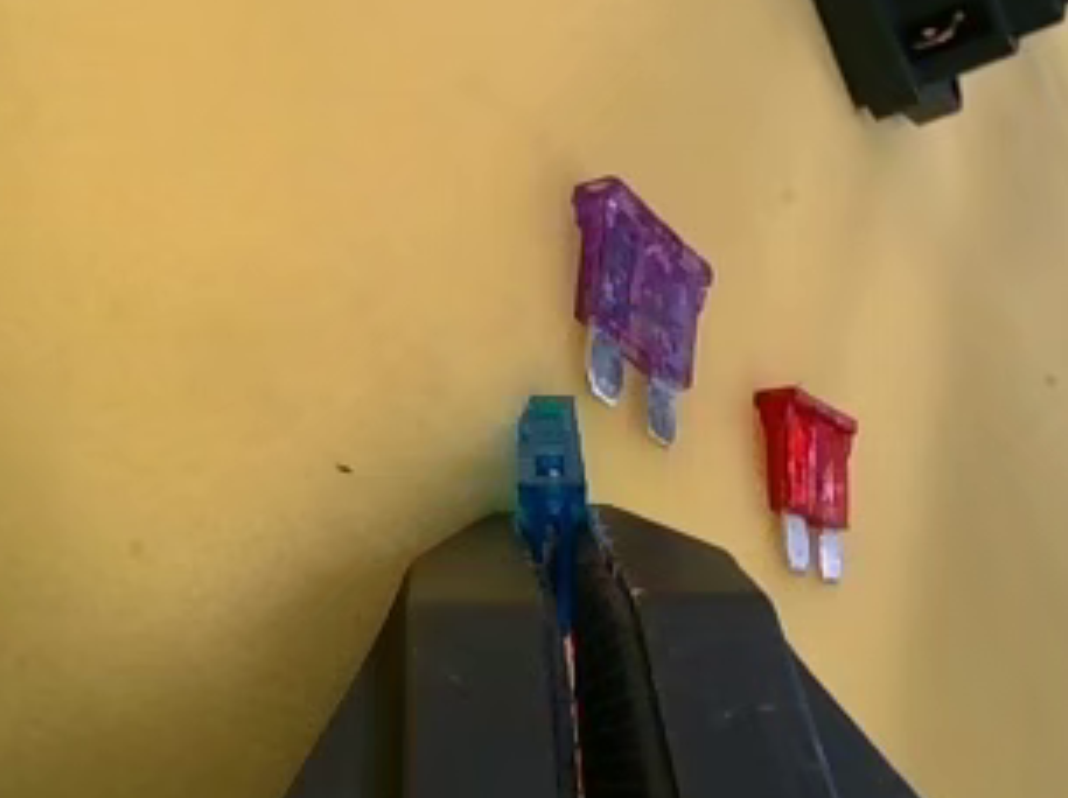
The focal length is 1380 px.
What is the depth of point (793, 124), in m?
0.179
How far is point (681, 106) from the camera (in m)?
0.149
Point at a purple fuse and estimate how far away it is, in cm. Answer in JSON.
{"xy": [639, 302], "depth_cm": 12.4}
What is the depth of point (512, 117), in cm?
11.9
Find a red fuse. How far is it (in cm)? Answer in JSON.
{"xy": [810, 435], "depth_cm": 14.8}
